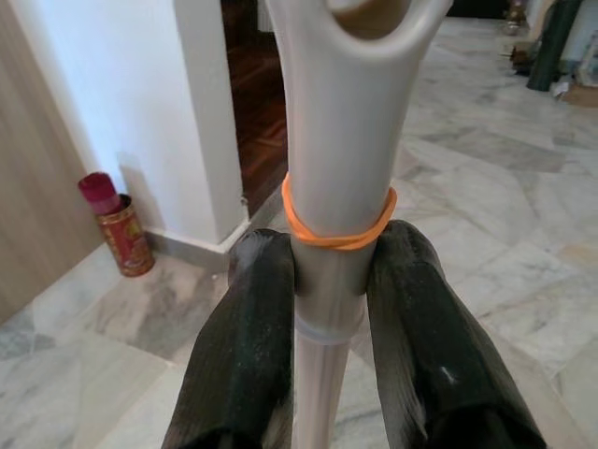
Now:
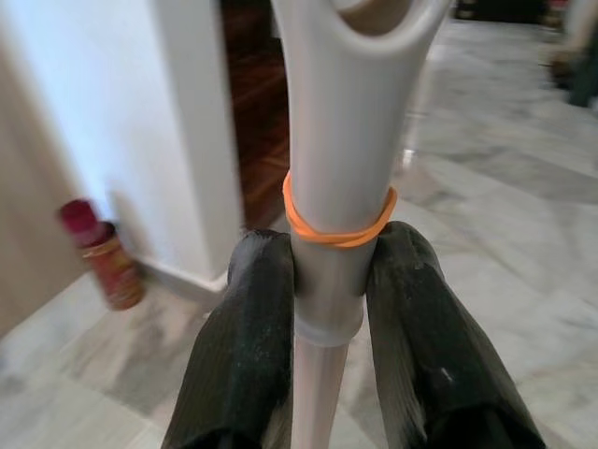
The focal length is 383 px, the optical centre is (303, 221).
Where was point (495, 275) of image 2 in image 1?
[467, 232]
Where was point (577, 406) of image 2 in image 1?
[536, 329]
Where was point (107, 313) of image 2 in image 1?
[122, 280]
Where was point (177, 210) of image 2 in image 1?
[187, 177]
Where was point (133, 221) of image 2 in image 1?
[143, 195]
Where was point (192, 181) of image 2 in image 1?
[201, 148]
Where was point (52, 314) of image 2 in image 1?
[71, 283]
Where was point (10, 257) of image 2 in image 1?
[33, 230]
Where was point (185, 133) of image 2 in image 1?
[196, 105]
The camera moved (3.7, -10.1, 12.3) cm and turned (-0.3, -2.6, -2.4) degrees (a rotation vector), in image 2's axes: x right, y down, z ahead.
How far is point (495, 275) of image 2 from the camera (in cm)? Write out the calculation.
Same point in image 1: (467, 232)
Lens distortion: small
Without the rotation = (467, 232) rotated by (0.3, 2.6, 2.4) degrees = (487, 238)
Parallax in y = 238 - 275 = -37 px
Pixels from centre = 238 - 221 = 17 px
Depth = (focal length · move down - pixels from centre · move ahead) / parallax = (383 · (-10.1) - 17 · 12.3) / (-37) = (-3868.3 - 209.1) / (-37) = -4077.4 / (-37) = 110.2 cm
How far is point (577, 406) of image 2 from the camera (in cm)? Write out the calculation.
Same point in image 1: (536, 329)
Lens distortion: small
Without the rotation = (536, 329) rotated by (0.3, 2.6, 2.4) degrees = (555, 340)
Parallax in y = 340 - 406 = -66 px
Pixels from centre = 340 - 221 = 119 px
Depth = (focal length · move down - pixels from centre · move ahead) / parallax = (383 · (-10.1) - 119 · 12.3) / (-66) = (-3868.3 - 1463.7) / (-66) = -5332 / (-66) = 80.8 cm
